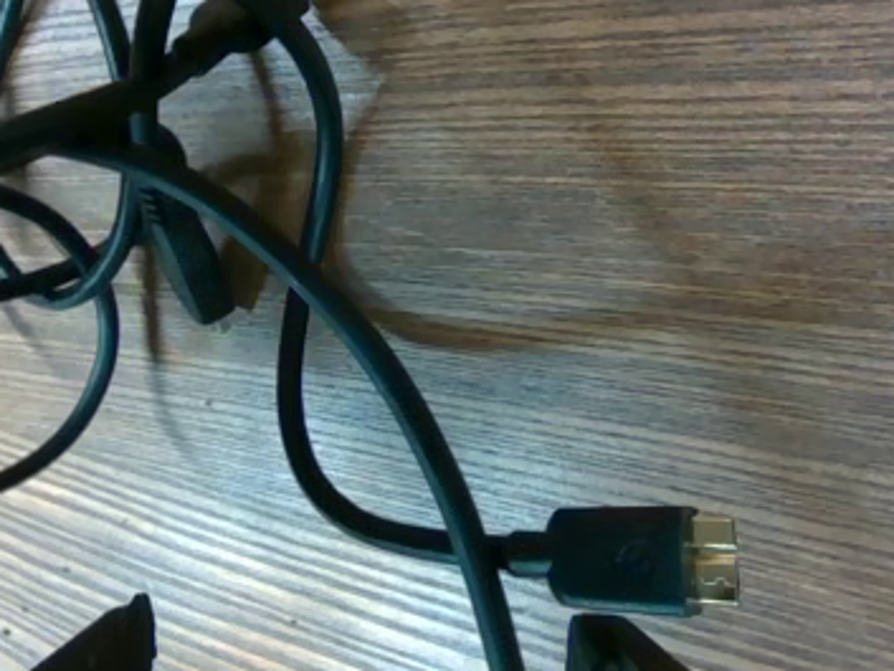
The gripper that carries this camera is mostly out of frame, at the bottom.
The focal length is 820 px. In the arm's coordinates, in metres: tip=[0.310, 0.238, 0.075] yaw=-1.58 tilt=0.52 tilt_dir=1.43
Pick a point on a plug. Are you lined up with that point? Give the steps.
Plug: at (629, 558)
Spot straight below the gripper: (588, 395)
Error right in the picture ≈ 0.020 m
Error up in the picture ≈ -0.004 m
Picture right, in the arm's axes = (cos(yaw), sin(yaw)) = (cos(-1.58), sin(-1.58)) = (-0.009, -1.000)
Picture up, in the arm's axes = (-sin(yaw), cos(yaw)) = (1.000, -0.009)
Move = error right × picture right + error up × picture up = 0.020 × (-0.009, -1.000) + (-0.004) × (1.000, -0.009) = (-0.004, -0.020) m
Target = tip + move = (0.310, 0.238) + (-0.004, -0.020) = (0.306, 0.218) m
Distance to move = √((-0.004)² + (-0.020)²) = 0.02040 m
Lined up (within 0.02 m)? 0.02040 ≥ 0.02, so no
